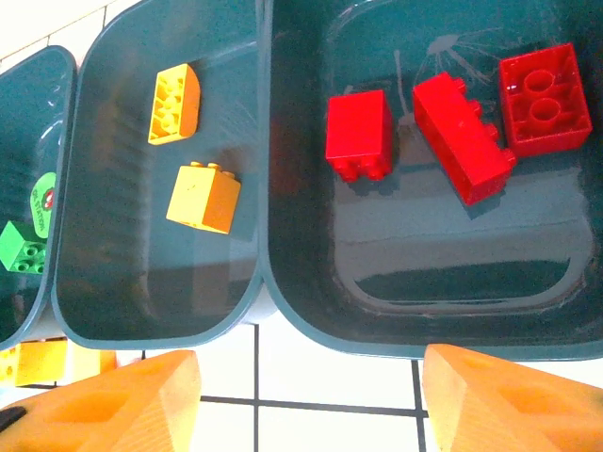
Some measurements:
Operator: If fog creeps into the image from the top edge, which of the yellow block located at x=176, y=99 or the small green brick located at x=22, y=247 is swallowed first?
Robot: the yellow block
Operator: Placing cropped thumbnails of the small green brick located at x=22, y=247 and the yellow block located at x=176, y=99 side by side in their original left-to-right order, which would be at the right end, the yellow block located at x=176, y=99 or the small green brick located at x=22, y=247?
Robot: the yellow block
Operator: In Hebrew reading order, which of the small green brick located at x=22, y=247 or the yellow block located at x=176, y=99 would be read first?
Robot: the yellow block
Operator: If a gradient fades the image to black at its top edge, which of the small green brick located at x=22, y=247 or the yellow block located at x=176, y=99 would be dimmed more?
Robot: the yellow block
